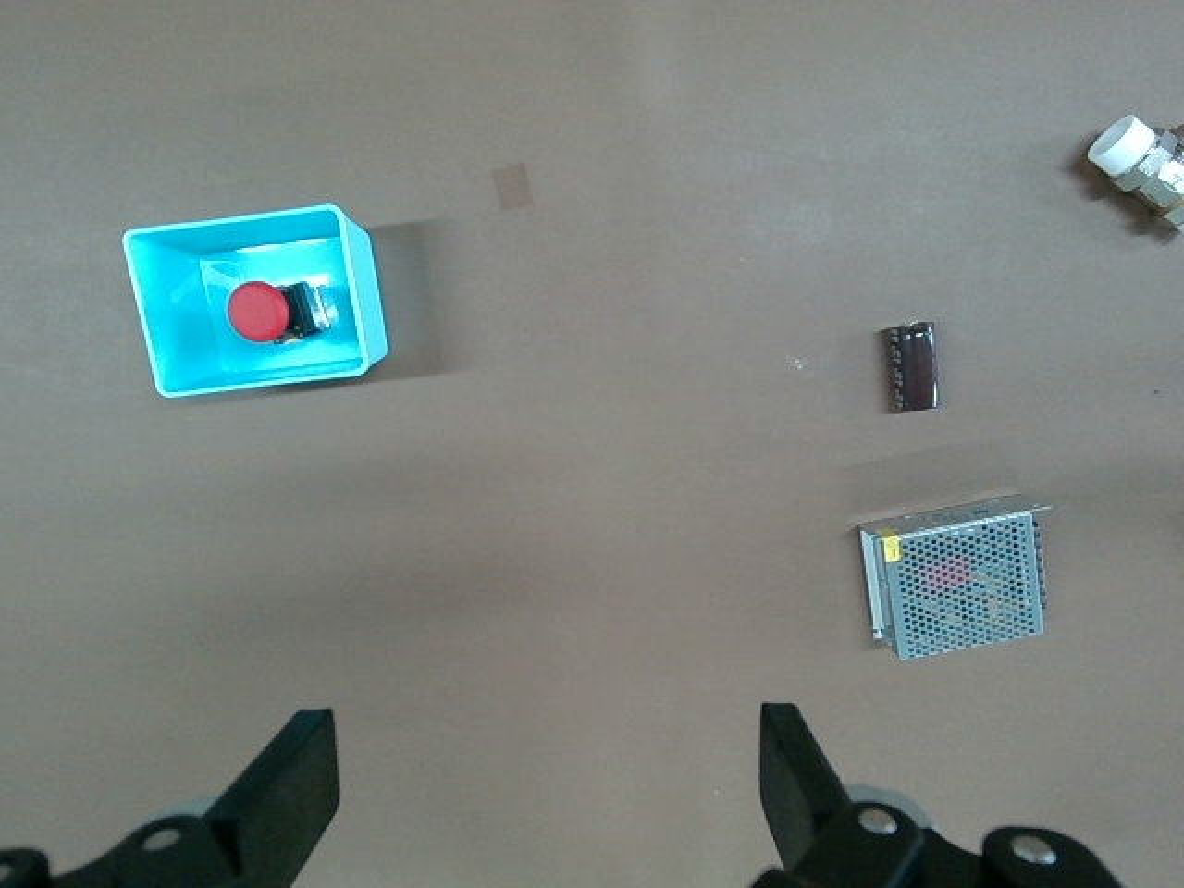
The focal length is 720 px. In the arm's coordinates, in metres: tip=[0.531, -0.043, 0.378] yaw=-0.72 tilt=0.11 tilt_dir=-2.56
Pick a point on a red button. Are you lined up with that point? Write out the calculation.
Red button: at (256, 309)
Going straight down, the gripper lands at: (599, 433)
Offset right in the picture ≈ -0.216 m
Offset up in the picture ≈ 0.096 m
Picture right, in the arm's axes = (cos(yaw), sin(yaw)) = (cos(-0.72), sin(-0.72)) = (0.752, -0.659)
Picture up, in the arm's axes = (-sin(yaw), cos(yaw)) = (0.659, 0.752)
Move = offset right × picture right + offset up × picture up = -0.216 × (0.752, -0.659) + 0.096 × (0.659, 0.752) = (-0.099, 0.215) m
New position = tip + move = (0.531, -0.043) + (-0.099, 0.215) = (0.432, 0.172) m
Distance to move = √((-0.099)² + 0.215²) = 0.237 m
Lined up (within 0.02 m)? 0.237 ≥ 0.02, so no
